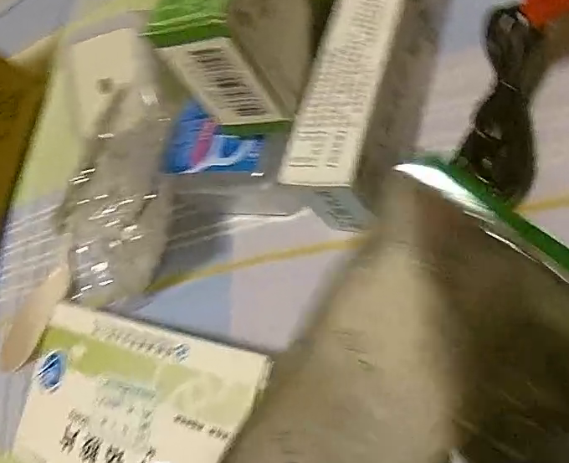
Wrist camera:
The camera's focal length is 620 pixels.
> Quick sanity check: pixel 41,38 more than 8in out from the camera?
yes
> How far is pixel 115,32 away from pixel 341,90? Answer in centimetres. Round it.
approximately 12cm
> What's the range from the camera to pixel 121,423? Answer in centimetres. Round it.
approximately 22cm
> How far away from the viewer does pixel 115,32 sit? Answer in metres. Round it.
approximately 0.26m
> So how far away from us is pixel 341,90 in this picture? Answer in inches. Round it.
approximately 8in
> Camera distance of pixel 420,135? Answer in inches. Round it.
approximately 8in
